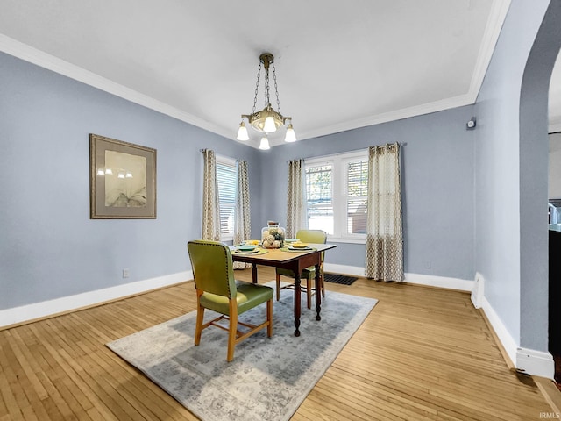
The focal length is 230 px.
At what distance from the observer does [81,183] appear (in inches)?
110

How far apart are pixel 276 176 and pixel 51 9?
3937 mm

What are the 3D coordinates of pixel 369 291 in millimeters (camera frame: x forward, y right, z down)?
(3381, 1311, 1195)

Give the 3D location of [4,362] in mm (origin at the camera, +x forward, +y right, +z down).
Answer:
(1745, -2097, 1157)

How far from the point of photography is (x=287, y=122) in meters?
4.37

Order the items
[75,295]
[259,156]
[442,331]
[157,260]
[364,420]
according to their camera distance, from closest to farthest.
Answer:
[364,420], [442,331], [75,295], [157,260], [259,156]

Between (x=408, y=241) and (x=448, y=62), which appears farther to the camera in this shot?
(x=408, y=241)

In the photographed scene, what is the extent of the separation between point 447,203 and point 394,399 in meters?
3.04

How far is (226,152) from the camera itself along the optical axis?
474 cm

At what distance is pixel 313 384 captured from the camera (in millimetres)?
1510

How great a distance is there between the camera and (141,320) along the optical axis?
248 cm

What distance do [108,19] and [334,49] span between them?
6.92ft

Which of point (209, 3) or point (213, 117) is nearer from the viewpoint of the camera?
point (209, 3)

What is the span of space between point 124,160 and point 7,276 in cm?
171

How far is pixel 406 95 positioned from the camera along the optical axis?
331 centimetres

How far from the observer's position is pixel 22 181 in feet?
7.86

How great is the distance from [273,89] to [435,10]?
6.14 feet

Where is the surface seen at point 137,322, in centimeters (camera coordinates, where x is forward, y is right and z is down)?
(244, -152, 119)

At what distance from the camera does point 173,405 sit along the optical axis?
1359mm

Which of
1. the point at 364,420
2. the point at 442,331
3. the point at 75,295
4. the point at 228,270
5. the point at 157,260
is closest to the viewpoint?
the point at 364,420

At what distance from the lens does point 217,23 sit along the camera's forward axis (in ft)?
6.75

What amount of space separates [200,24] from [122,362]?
2902mm

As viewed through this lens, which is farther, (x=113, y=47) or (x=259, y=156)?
(x=259, y=156)
